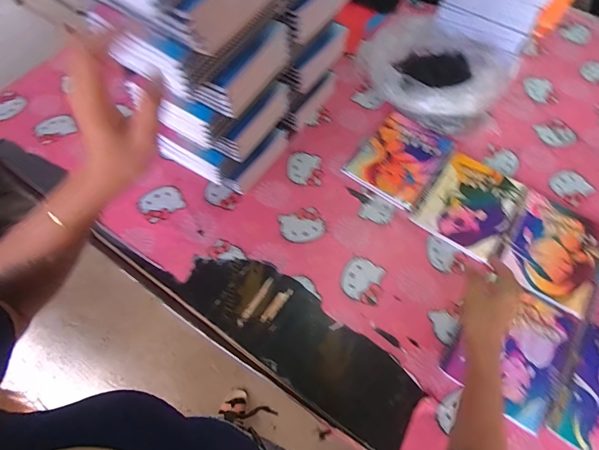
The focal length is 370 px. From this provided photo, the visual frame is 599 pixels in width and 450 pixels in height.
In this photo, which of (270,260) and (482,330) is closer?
(482,330)

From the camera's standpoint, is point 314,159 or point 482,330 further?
point 314,159

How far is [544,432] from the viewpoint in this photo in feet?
1.823

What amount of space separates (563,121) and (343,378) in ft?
2.497

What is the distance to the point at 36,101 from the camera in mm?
822

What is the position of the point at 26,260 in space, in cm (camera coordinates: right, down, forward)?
(-27.9, 3.6, 37.6)

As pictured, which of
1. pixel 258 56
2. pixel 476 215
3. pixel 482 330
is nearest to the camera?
pixel 482 330

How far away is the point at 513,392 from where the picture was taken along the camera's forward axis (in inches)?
22.52

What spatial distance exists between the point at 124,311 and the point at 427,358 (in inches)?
55.72

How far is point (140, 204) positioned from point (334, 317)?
0.427 m

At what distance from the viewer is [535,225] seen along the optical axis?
69.7 centimetres

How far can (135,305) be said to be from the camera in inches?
64.07

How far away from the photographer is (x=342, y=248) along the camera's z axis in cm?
68.5

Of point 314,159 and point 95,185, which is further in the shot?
point 314,159

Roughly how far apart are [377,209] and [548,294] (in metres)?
0.328

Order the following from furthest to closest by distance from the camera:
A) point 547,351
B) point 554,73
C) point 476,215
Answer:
point 554,73 → point 476,215 → point 547,351

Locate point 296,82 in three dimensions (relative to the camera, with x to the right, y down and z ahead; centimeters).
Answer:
(-0.6, -25.9, 67.2)

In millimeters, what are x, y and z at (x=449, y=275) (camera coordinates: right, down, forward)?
(266, 89, 654)

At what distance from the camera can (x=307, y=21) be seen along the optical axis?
58.4 centimetres

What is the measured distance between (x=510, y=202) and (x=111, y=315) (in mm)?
1568

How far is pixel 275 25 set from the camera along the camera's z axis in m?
0.533

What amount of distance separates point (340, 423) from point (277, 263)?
27.9 centimetres

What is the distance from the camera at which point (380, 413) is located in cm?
57.1
